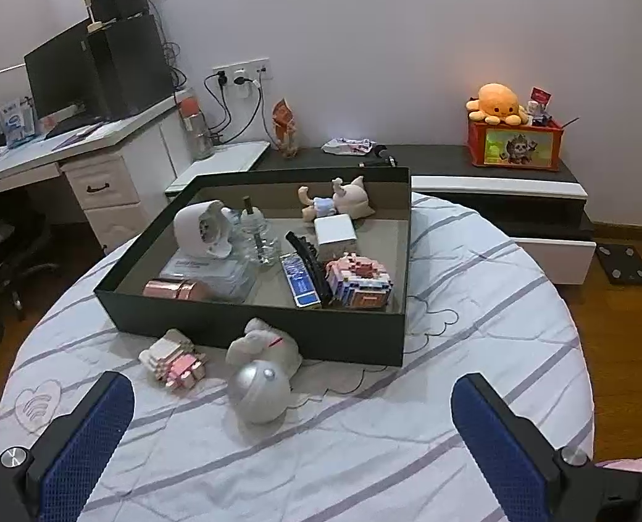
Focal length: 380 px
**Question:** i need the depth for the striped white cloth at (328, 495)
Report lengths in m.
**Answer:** Roughly 0.202 metres.

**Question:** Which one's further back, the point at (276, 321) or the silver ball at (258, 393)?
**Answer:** The point at (276, 321).

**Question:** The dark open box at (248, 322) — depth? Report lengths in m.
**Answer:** Roughly 0.280 metres.

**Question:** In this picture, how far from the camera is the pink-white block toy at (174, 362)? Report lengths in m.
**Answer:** Roughly 0.282 metres.

